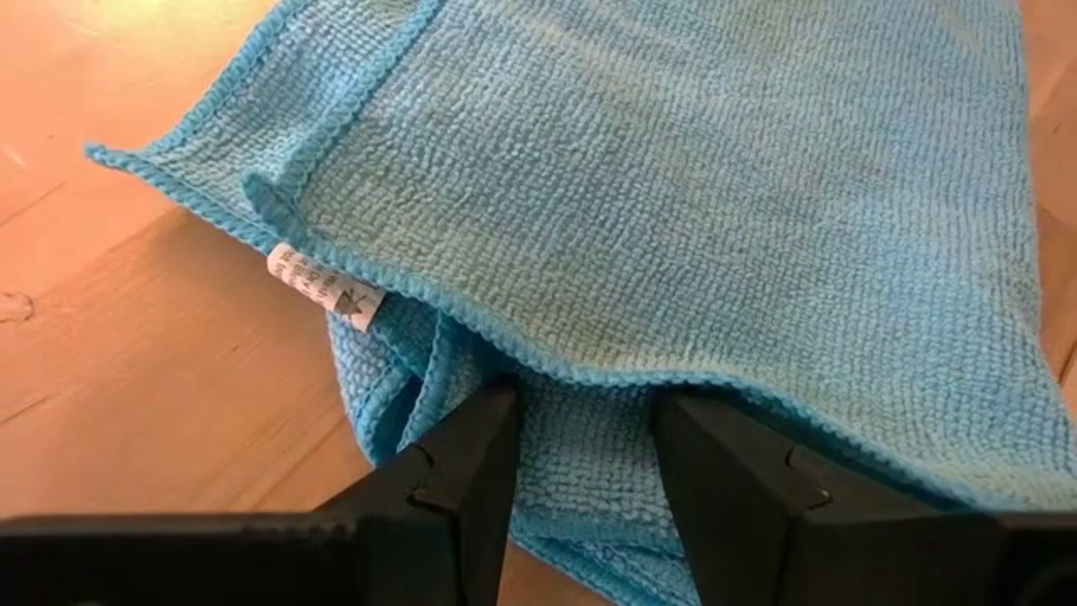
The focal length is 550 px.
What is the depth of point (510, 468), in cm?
9.3
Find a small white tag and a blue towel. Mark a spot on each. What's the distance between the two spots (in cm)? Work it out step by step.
Small white tag: pixel (342, 293), depth ≈ 10.8 cm
Blue towel: pixel (657, 192), depth ≈ 12.5 cm
Gap in the image plane ≈ 7.0 cm
Depth gap = 12.5 − 10.8 = 1.7 cm
Total distance = √(gap in the image plane² + depth gap²) = √(7.0² + 1.7²) = 7.2 cm
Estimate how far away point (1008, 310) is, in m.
0.123
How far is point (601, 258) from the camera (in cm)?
11.7
